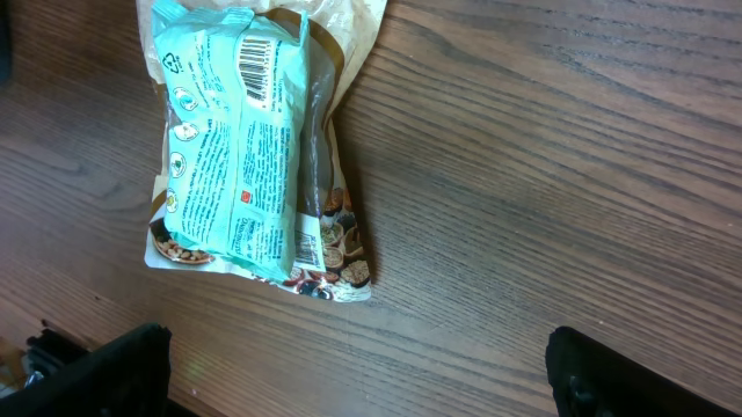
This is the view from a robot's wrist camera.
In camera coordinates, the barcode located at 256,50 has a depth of 15.1 centimeters.
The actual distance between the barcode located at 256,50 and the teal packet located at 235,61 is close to 1.1 centimeters.
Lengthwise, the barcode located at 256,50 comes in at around 2.3 centimeters.
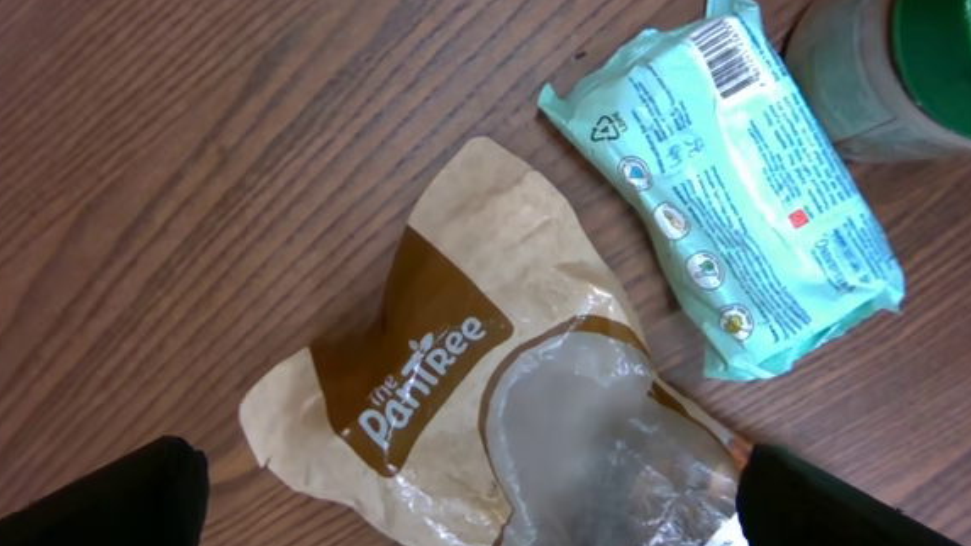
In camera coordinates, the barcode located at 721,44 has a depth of 18.1 centimeters.
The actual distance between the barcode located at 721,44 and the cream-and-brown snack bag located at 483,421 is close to 15.3 centimeters.
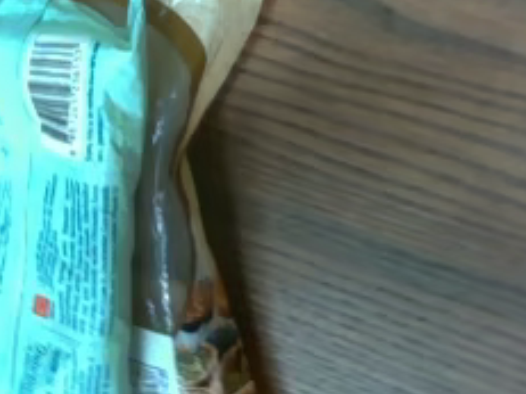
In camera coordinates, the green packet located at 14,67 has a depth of 17.9 centimeters.
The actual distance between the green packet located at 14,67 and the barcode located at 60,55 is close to 1.3 centimeters.
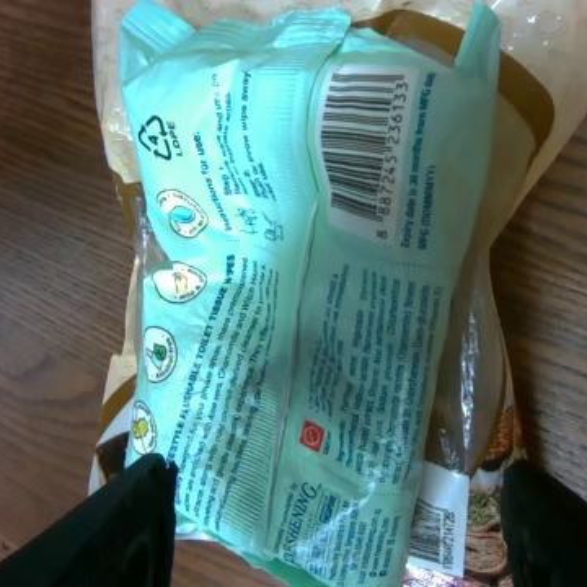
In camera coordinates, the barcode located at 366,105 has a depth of 8.6 centimeters.
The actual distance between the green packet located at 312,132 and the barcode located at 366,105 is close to 1.1 centimeters.
